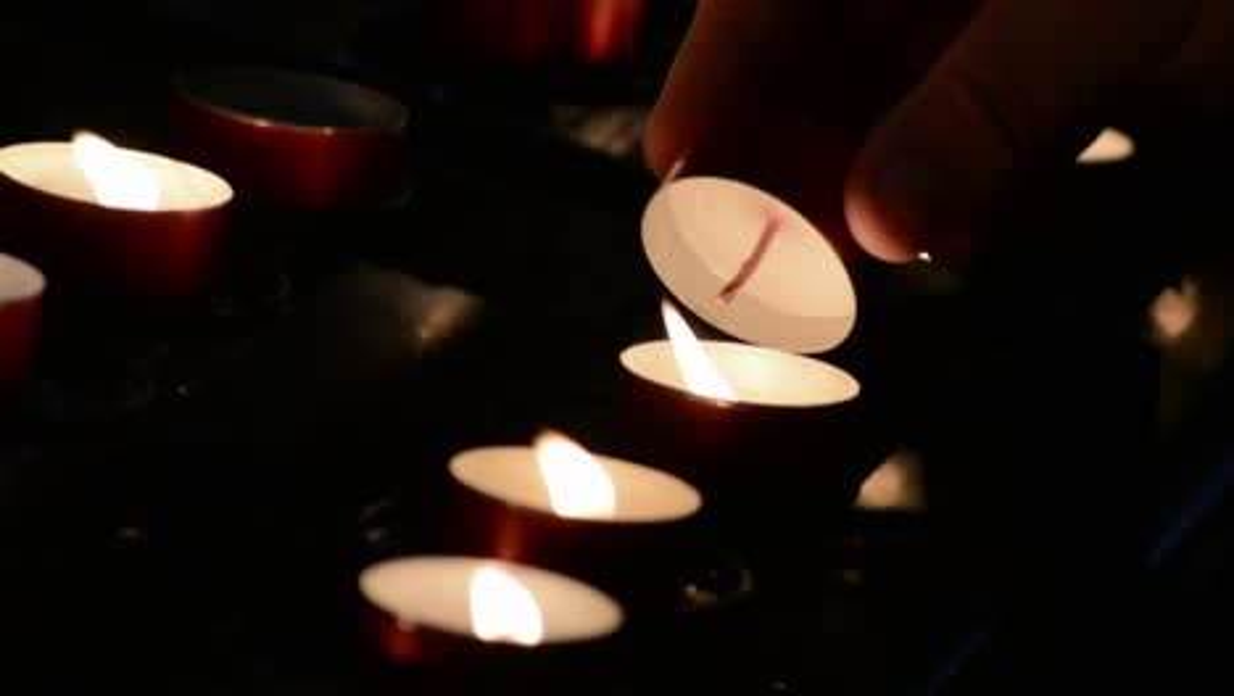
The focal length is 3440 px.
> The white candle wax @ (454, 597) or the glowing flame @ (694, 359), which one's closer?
The white candle wax.
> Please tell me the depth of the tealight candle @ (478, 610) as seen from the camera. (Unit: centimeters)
49.1 centimeters.
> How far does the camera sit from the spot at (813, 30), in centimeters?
59.8 centimeters.
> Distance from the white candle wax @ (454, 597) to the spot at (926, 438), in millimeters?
152 millimeters.
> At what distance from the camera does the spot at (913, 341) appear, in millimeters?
659 millimeters.
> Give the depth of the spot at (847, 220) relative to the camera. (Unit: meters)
0.555 meters.
